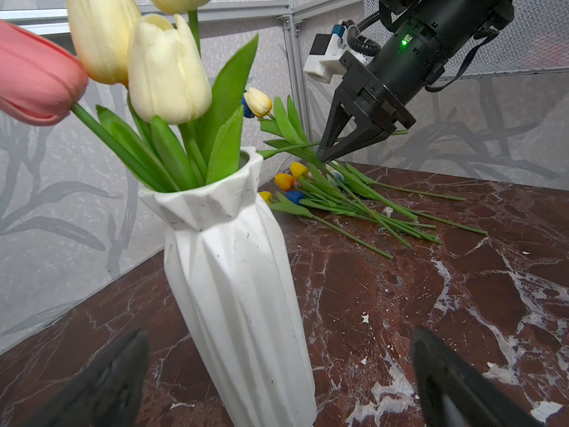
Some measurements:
Operator: If someone who confuses left with right were asked to point at the object on the right here, which would they point at, the pink artificial tulip at <10, 64> or the cream tulip at <168, 86>?
Options: the pink artificial tulip | the cream tulip
Robot: the pink artificial tulip
Operator: If a robot used the pink artificial tulip at <10, 64>'s position as its estimate of where the white faceted vase is, which way would that estimate be off in the image, left or right?
Options: left | right
Robot: left
Operator: If I push the cream tulip at <168, 86> from its right side, will it move toward the centre or away from the centre of the photo?
Options: toward the centre | away from the centre
Robot: away from the centre
Operator: Rotating the picture 90 degrees counterclockwise, which would sit farther left, the cream tulip at <168, 86> or the white faceted vase?
Options: the white faceted vase | the cream tulip
Robot: the cream tulip
